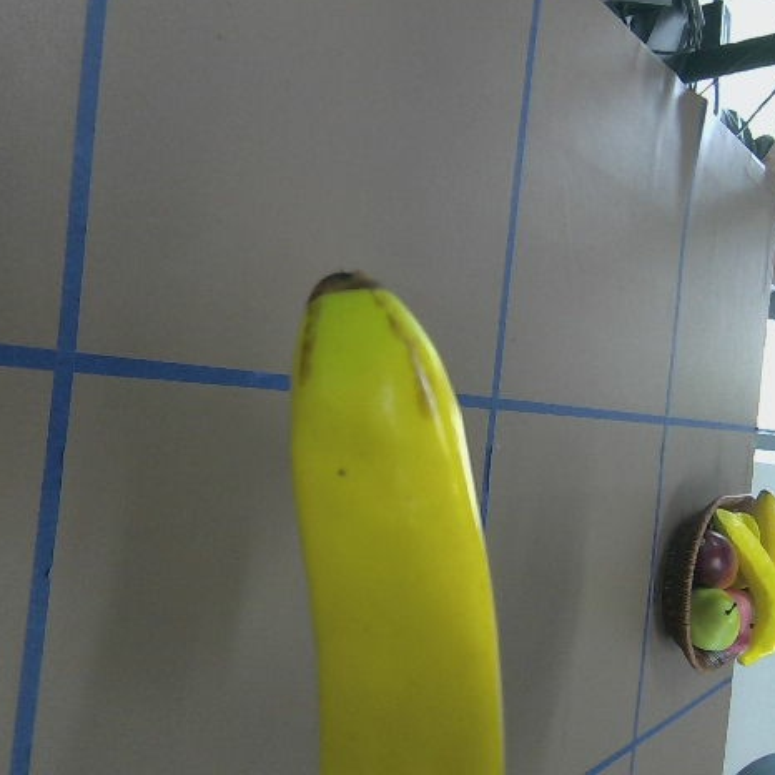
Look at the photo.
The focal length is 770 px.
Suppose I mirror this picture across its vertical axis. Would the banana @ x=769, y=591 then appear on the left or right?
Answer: left
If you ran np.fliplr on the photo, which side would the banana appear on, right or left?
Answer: left
